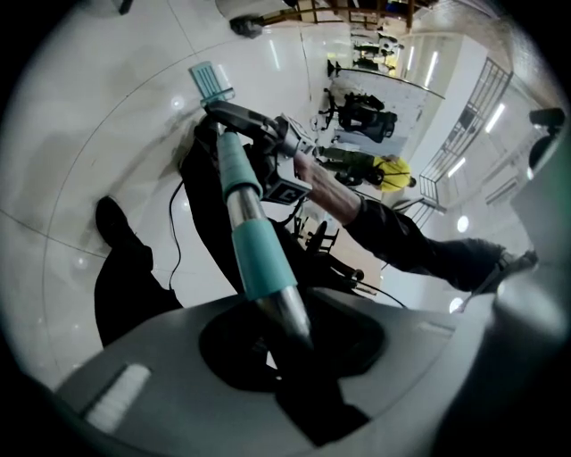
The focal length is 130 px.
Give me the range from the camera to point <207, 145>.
Close to 16.6 cm.
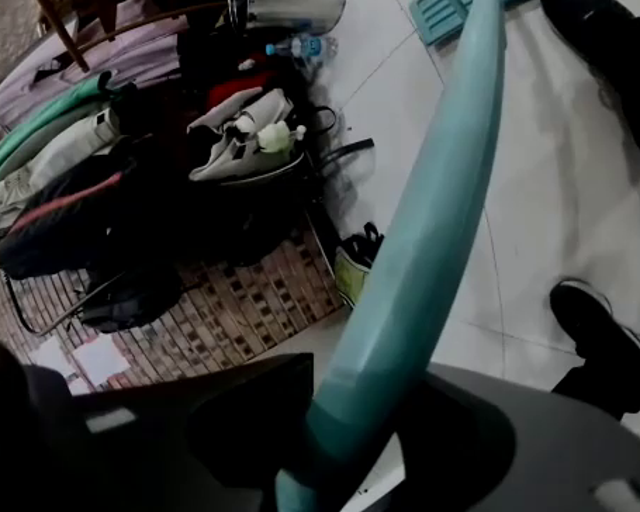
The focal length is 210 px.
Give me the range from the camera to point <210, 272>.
Close to 89.5 cm.
